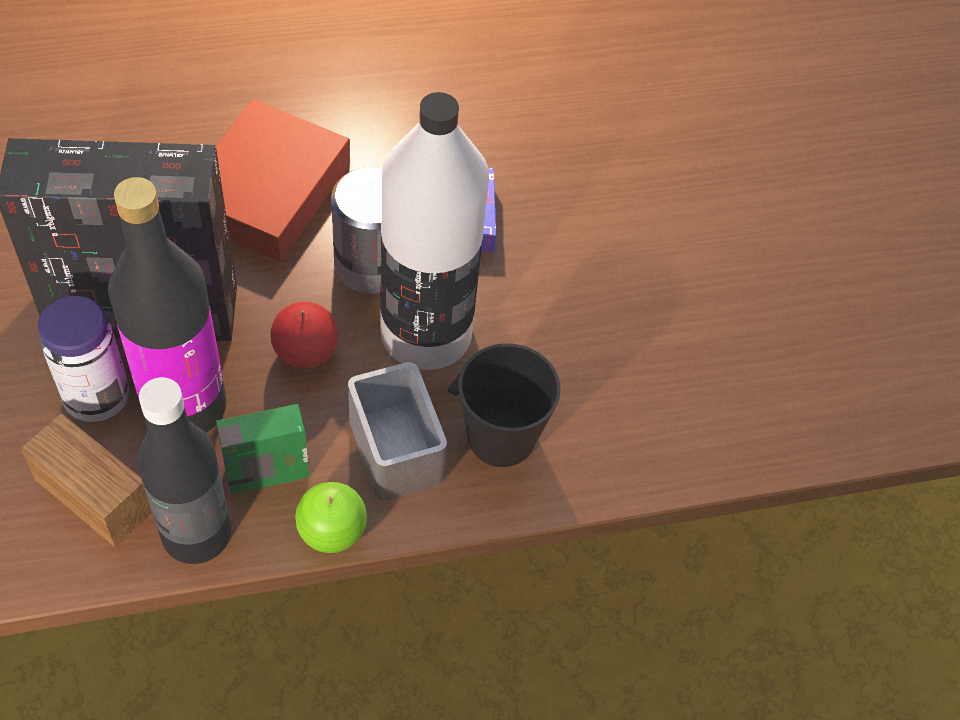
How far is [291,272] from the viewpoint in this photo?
131.6 cm

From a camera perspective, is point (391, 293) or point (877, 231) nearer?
point (391, 293)

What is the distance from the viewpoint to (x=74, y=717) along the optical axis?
1.784 meters

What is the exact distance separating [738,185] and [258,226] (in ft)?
1.654

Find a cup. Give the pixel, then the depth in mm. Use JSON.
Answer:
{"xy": [507, 401], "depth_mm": 1235}

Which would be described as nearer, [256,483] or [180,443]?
[180,443]

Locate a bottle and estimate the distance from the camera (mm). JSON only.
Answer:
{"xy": [181, 477], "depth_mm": 1023}

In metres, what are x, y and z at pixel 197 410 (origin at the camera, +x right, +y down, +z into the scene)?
(-0.248, 0.044, 1.177)

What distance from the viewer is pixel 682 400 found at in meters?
1.267

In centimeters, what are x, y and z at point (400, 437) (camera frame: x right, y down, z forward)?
(-7.2, 7.1, 122.2)

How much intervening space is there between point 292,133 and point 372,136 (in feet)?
0.315

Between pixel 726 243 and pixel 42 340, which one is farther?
pixel 726 243

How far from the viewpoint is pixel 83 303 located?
1.133 m

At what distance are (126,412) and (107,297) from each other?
106 mm

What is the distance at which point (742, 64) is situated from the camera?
151.1 centimetres

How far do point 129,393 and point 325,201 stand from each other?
28.7cm

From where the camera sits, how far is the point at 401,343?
4.068 feet

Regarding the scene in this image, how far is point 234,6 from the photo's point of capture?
150.7 centimetres

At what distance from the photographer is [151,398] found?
96.5 centimetres
